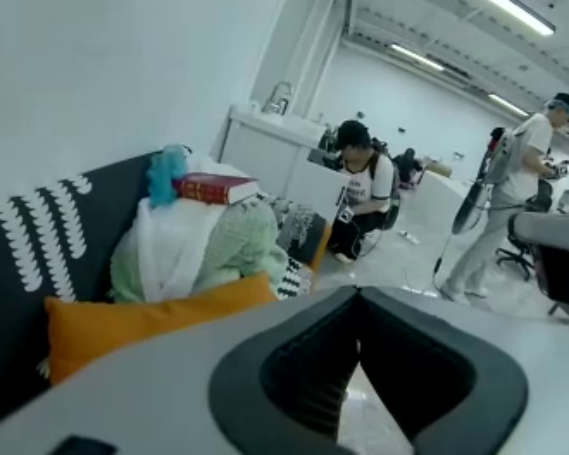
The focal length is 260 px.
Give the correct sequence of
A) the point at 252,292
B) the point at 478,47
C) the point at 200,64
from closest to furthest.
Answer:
1. the point at 252,292
2. the point at 200,64
3. the point at 478,47

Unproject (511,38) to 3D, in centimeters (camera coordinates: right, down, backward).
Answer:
(269.2, -220.8, -179.3)

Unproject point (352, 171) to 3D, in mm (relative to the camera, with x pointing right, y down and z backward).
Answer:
(424, -348, -1574)

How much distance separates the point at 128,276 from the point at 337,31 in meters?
4.16

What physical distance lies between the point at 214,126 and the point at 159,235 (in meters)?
0.73

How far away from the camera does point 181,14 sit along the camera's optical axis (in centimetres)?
60.9

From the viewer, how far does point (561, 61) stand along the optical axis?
162.2 cm

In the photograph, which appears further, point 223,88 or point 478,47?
point 478,47

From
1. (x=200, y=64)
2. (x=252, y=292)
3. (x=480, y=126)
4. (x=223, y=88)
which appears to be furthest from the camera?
(x=480, y=126)

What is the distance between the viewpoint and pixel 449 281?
178.2cm

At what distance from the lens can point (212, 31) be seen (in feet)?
2.61

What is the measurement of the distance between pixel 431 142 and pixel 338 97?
1.70 m

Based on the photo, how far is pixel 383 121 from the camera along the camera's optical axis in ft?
11.81

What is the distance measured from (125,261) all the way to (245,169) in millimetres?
911

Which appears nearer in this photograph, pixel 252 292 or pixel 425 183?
pixel 252 292

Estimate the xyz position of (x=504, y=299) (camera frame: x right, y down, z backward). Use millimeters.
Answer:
(1858, 758, -1814)

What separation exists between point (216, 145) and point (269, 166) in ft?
1.00

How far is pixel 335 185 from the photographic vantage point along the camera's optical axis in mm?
1400

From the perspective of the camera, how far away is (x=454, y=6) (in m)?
1.84

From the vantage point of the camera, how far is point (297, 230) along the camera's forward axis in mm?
1012

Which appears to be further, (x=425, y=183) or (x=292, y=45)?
(x=425, y=183)

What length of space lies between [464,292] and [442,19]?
3.58m

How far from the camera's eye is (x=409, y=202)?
3.44m
